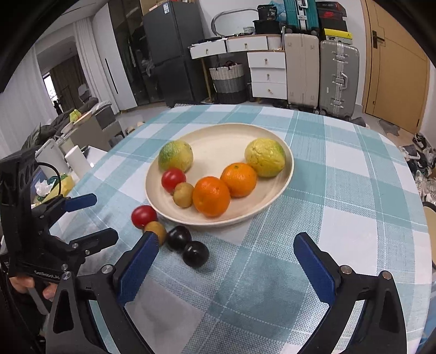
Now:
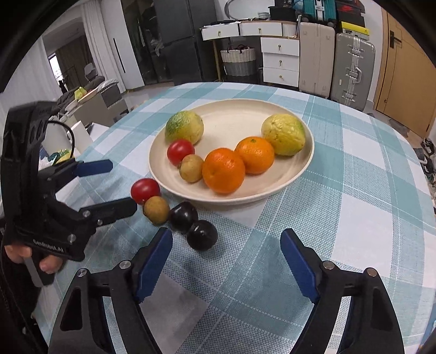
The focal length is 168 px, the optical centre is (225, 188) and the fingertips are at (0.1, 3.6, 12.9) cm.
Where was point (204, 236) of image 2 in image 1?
[197, 255]
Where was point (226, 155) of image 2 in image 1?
[211, 183]
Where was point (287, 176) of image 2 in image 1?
[270, 195]
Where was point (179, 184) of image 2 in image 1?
[174, 209]
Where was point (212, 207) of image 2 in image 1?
[203, 229]
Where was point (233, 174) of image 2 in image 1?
[219, 200]
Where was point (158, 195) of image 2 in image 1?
[155, 220]
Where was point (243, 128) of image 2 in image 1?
[230, 152]
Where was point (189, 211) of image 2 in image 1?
[183, 234]
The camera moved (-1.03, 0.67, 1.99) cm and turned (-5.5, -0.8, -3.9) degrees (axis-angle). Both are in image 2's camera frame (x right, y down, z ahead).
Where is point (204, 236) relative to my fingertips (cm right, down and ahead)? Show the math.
Same point in image 1: (197, 255)
Lens distortion: small
Without the rotation = (197, 255) rotated by (5.5, 0.8, 3.9) degrees = (196, 235)
Parallax in x = 196 − 204 = -8 px, too small to triangulate
Estimated depth ≈ 12.0 cm
Right of the camera ≈ -1.6 cm
Down from the camera ≈ 3.6 cm
Offset = (right, down, depth) − fingertips = (-1.6, 3.6, 12.0) − (0.1, 3.6, 12.9) = (-1.7, 0.0, -0.9) cm
Between the fingers? yes
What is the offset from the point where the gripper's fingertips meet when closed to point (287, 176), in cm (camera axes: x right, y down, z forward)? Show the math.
Same point in image 1: (270, 195)
Lens distortion: too large to triangulate
Estimated depth ≈ 15.8 cm
Right of the camera ≈ 6.1 cm
Down from the camera ≈ -1.2 cm
Offset = (right, down, depth) − fingertips = (6.1, -1.2, 15.8) − (0.1, 3.6, 12.9) = (6.0, -4.8, 2.9) cm
Between the fingers? no
